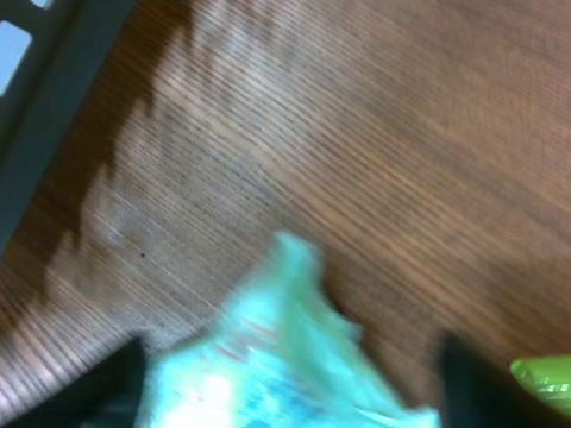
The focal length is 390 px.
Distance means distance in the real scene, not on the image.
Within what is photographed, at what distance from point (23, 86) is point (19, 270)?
3.80 inches

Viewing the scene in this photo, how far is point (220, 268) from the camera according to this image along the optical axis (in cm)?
16.9

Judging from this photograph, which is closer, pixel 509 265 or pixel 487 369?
pixel 487 369

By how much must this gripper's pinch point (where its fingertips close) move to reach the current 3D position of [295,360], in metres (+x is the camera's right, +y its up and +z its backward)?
(0.002, -0.021, -0.049)

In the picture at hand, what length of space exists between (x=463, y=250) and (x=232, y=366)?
10.1cm

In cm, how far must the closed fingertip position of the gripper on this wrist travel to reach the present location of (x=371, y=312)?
6.6

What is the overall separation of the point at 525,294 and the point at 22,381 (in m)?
0.232

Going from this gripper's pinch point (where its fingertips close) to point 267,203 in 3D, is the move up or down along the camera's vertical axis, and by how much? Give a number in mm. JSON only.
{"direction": "up", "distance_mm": 38}

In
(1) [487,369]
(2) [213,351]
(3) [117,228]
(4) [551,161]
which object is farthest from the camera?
(3) [117,228]

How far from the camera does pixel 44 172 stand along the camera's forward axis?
195mm

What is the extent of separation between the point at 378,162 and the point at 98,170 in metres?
0.132

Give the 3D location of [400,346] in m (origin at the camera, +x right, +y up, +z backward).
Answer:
(0.045, -0.052, -0.149)

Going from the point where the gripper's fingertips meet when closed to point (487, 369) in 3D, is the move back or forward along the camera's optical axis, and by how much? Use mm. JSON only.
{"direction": "back", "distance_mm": 23}

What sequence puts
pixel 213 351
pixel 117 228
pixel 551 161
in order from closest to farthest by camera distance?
pixel 551 161
pixel 213 351
pixel 117 228

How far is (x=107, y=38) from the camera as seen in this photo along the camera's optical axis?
181 millimetres

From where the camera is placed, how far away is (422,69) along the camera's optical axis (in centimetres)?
15.2

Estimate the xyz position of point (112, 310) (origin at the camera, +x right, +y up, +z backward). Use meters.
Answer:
(-0.081, -0.045, -0.182)

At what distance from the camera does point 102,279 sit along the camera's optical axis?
184 millimetres

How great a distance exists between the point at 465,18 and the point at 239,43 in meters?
0.094

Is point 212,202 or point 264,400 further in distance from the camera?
point 212,202

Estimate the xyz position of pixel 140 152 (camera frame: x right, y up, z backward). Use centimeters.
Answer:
(-6.7, 2.9, -18.2)

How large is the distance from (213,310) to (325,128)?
0.092 metres

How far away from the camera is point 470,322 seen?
0.143 m

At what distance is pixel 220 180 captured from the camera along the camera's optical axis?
171mm

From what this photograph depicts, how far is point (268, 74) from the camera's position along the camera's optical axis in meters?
0.168

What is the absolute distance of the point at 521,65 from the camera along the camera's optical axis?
5.61 inches
